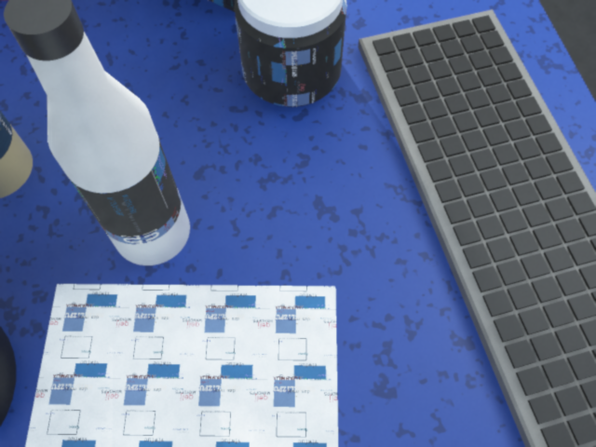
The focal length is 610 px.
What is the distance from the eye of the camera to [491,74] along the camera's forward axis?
20.67 inches

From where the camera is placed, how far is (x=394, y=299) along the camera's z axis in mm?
455

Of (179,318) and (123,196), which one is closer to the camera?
(123,196)

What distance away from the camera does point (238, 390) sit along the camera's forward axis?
0.43 metres

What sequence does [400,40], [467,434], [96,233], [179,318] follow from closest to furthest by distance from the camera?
[467,434], [179,318], [96,233], [400,40]

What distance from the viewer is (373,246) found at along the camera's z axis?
1.555 ft

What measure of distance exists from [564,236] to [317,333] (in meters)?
0.20

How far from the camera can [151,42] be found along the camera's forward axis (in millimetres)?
565

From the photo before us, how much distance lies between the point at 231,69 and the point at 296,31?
11.7 centimetres

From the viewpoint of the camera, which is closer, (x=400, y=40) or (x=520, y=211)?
(x=520, y=211)

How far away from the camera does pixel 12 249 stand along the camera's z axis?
0.47 metres

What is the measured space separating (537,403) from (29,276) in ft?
1.24

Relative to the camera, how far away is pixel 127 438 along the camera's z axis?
0.41m

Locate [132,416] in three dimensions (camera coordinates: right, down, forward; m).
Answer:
(-0.113, 0.132, 0.419)

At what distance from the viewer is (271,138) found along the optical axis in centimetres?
51.8

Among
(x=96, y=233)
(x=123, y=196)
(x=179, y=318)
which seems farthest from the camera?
(x=96, y=233)

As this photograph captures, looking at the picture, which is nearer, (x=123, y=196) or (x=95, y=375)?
(x=123, y=196)

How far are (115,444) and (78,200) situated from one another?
19.4 cm

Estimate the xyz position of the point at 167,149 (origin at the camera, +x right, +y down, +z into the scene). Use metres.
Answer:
(-0.110, -0.062, 0.514)

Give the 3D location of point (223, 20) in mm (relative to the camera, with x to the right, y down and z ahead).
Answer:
(-71, -192, 577)

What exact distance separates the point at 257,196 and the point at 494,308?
20.0cm

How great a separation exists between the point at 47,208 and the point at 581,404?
1.377 ft

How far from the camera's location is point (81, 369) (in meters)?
0.43
